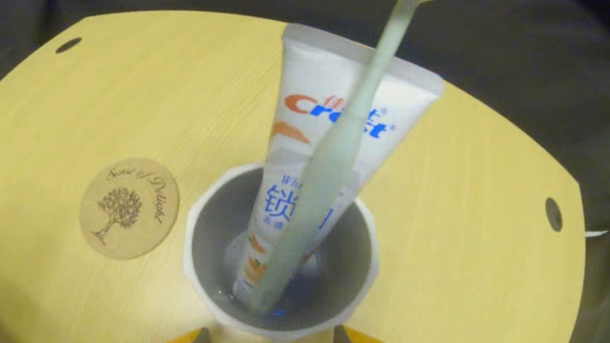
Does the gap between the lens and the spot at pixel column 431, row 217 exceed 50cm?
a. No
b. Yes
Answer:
a.
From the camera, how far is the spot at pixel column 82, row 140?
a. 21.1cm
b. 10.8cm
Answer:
a.
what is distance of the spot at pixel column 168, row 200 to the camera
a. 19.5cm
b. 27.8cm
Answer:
a.
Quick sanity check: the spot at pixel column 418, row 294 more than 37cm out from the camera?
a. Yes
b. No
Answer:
b.
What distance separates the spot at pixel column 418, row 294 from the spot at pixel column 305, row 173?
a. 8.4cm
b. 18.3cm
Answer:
b.
